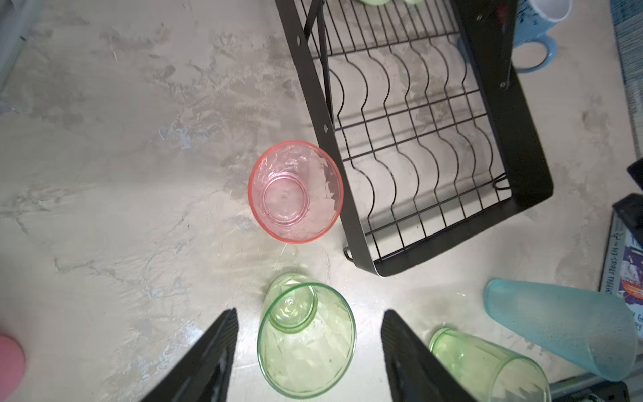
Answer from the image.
### As a diptych made by cutting this image in two, which panel omits the blue flowered mug at pixel x=539, y=14, left or right?
a. left b. right
a

### Would a leftward sideways sweep of the gripper, in the camera's view, be the direction that could clip the blue flowered mug at pixel x=539, y=14?
a. no b. yes
a

